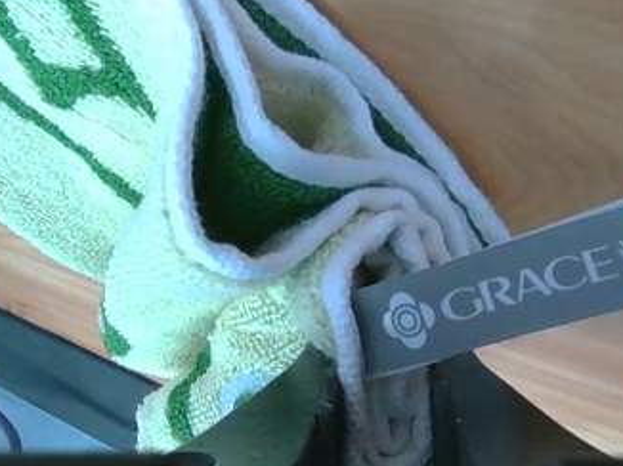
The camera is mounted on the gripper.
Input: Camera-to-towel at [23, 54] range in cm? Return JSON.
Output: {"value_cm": 14.6}
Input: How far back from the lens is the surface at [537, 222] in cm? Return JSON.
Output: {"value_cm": 12.1}
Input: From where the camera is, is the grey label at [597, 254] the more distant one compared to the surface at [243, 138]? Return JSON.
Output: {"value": false}
